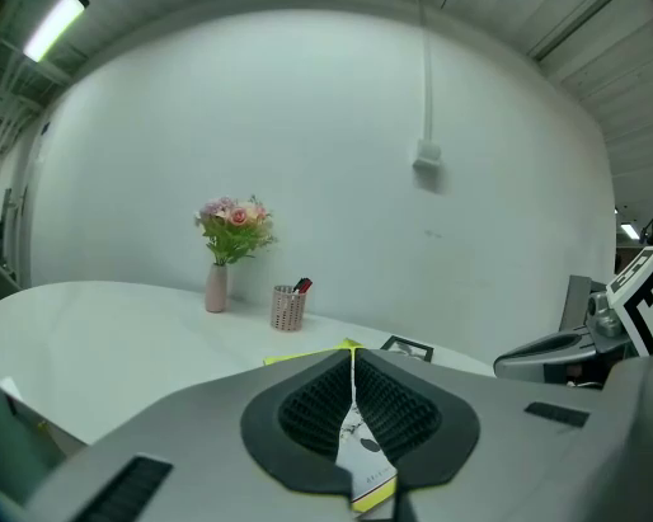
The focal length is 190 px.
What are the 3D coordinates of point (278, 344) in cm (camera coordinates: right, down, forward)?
(-10.5, 18.0, 39.6)

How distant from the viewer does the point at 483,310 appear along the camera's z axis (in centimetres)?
59.2

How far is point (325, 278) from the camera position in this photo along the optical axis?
0.607m

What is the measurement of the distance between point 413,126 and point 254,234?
0.660m

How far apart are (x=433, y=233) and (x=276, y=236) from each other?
0.525 meters

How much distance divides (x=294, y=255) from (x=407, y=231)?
0.376m

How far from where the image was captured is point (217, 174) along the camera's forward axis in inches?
23.75

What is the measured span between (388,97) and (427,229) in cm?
53.3

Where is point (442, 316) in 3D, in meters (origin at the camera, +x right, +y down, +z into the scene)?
(0.411, 0.205, 0.598)

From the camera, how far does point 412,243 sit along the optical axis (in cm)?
59.3

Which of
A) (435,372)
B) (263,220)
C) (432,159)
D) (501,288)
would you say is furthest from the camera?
(501,288)

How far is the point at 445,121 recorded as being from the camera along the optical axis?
567 mm

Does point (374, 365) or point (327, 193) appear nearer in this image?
point (374, 365)

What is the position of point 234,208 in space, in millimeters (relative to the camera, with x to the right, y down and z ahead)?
(-215, -119, 425)

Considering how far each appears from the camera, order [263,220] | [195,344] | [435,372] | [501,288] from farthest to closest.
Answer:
[501,288] → [263,220] → [195,344] → [435,372]

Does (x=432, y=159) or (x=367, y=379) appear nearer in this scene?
(x=367, y=379)

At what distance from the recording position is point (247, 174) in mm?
600

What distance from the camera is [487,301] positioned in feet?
1.936

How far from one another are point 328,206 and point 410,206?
0.905 ft

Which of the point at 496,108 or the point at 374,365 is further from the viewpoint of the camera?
the point at 496,108

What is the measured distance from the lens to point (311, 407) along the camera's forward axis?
0.230 feet

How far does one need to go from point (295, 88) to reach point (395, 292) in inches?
32.92

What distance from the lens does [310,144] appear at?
0.588m
